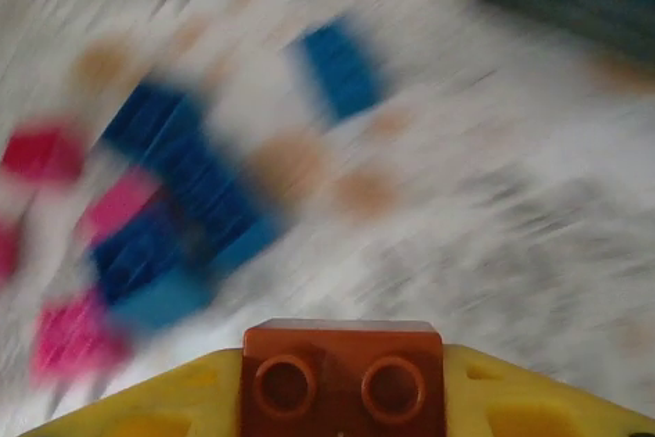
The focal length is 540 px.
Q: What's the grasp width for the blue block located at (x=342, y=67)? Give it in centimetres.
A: 3
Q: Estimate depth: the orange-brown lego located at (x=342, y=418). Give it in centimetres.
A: 8
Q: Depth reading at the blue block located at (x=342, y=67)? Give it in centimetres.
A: 26
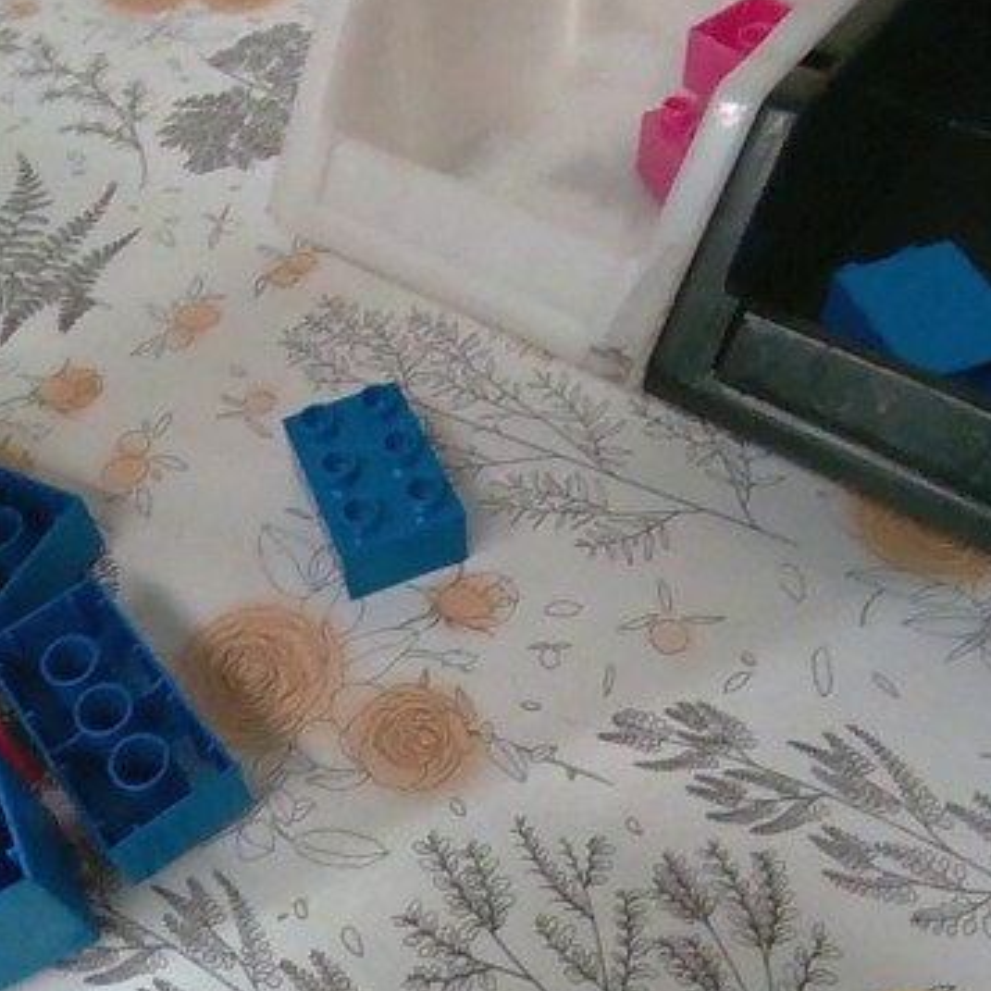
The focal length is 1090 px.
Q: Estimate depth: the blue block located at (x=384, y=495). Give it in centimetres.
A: 26
